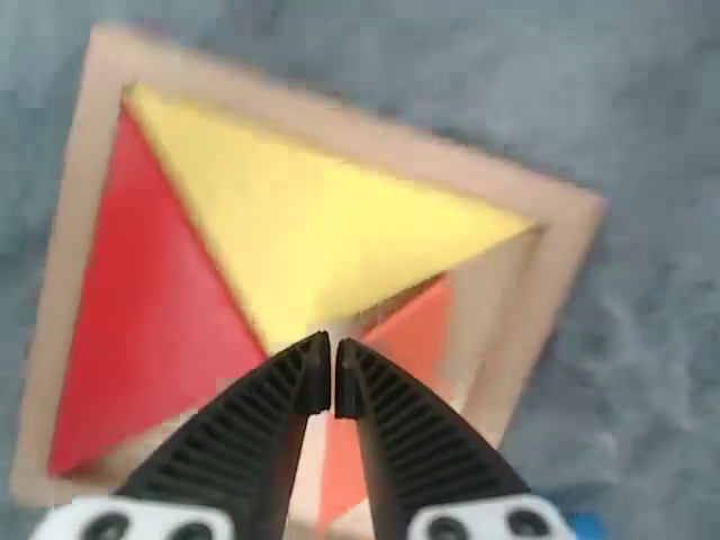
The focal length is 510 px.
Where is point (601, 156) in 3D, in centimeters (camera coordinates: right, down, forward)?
(5.5, -2.7, 12.2)

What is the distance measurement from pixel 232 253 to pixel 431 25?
0.071m

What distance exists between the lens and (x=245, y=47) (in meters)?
0.117

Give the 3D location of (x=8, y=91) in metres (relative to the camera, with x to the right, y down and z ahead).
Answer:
(-0.086, -0.043, 0.120)

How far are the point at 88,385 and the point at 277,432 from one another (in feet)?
0.220

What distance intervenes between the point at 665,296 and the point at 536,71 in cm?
6.4

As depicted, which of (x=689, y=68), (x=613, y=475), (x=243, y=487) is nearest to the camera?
(x=243, y=487)

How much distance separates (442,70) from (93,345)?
10.9 cm

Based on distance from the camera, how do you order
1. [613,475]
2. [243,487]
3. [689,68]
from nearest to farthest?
[243,487]
[689,68]
[613,475]

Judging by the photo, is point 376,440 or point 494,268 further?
point 494,268

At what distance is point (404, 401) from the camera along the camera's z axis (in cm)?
10.2

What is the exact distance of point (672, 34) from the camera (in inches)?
4.55

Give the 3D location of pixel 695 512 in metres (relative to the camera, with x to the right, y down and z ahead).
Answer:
(0.091, 0.067, 0.141)

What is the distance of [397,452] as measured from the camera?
0.090 m

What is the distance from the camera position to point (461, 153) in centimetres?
11.7

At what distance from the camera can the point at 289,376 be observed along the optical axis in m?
0.109

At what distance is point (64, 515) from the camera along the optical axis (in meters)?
0.069

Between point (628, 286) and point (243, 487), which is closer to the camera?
point (243, 487)

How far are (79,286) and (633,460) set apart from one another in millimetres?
151

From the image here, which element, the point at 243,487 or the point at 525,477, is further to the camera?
the point at 525,477

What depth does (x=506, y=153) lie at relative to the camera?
0.122m

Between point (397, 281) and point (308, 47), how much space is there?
0.192ft

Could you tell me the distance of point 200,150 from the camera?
0.387 ft
